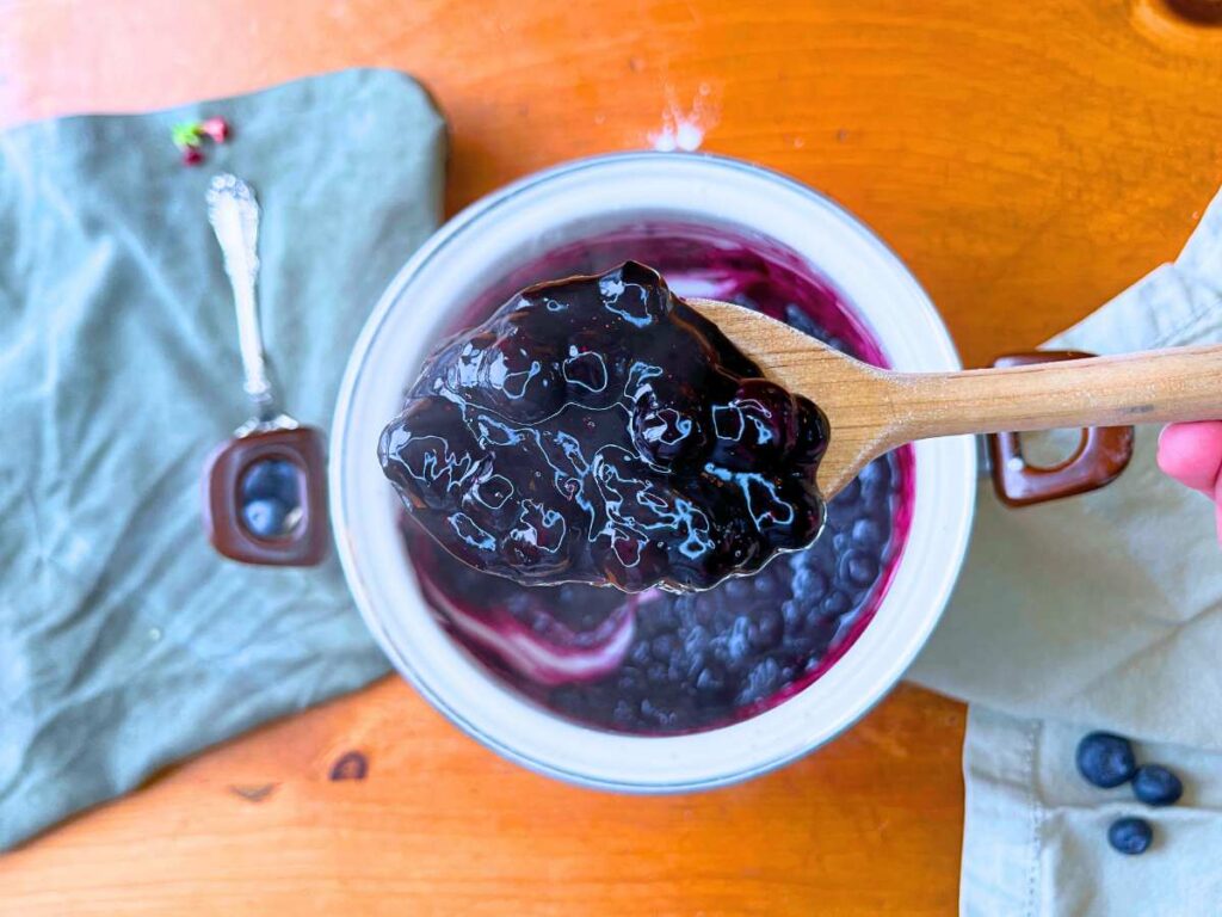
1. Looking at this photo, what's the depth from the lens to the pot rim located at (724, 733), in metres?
0.497 metres
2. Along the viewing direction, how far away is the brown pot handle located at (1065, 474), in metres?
0.498 metres
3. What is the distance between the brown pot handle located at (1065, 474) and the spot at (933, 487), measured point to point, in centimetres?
4.2 centimetres
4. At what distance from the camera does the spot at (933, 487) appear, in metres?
0.494 metres
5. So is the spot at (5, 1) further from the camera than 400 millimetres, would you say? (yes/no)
Yes
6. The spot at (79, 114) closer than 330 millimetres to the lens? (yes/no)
No
